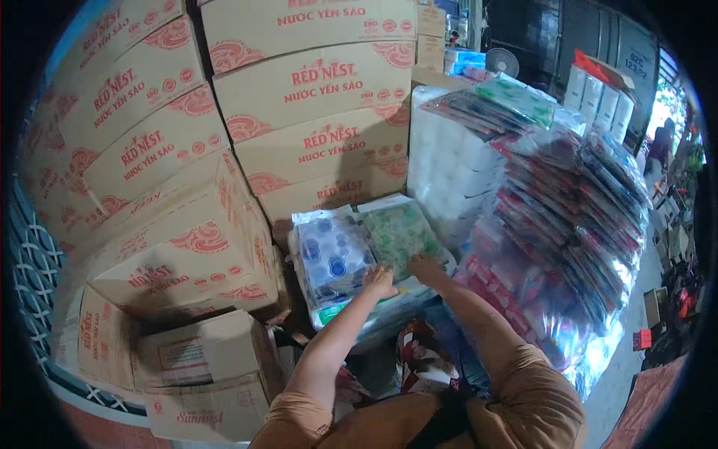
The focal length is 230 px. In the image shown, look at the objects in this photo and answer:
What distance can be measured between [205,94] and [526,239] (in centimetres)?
87.2

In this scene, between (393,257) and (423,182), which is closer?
(393,257)

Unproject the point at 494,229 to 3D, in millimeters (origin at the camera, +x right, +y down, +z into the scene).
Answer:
(310, 15, 477)

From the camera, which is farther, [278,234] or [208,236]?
[278,234]

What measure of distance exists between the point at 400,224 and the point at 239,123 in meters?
0.60

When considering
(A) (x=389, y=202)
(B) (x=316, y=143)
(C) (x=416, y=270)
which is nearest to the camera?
(C) (x=416, y=270)

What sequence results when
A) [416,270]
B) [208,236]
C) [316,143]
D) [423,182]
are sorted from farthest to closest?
[423,182], [316,143], [416,270], [208,236]

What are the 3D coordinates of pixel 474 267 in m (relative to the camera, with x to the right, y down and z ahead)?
(0.286, 0.113, 0.530)

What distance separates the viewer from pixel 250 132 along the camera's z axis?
0.57m

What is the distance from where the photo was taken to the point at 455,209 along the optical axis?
2.169 feet

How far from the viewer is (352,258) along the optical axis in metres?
0.68

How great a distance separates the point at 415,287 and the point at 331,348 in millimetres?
419

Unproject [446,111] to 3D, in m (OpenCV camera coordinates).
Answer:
(0.208, -0.275, 0.495)

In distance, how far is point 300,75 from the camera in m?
0.51

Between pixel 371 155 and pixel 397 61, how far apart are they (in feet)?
1.14

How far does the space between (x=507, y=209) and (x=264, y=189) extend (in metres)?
0.73

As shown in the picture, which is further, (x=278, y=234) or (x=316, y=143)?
(x=278, y=234)

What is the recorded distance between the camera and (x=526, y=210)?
40.3 centimetres

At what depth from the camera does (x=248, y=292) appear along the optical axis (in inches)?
21.47

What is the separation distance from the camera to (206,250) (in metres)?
0.42

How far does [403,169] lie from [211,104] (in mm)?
723

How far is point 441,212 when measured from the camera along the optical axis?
743 millimetres

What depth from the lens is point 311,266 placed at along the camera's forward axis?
2.170ft
